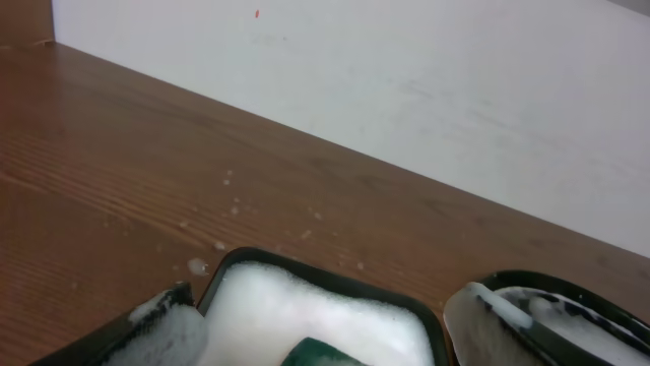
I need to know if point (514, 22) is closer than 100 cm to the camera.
yes
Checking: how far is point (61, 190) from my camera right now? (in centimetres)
Point (61, 190) sits 32.0 cm from the camera.
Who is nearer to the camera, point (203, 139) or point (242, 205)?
Of point (203, 139) and point (242, 205), the shallower in depth is point (242, 205).
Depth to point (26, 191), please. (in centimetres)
Point (26, 191) sits 30.6 cm from the camera.
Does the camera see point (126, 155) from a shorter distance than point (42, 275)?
no
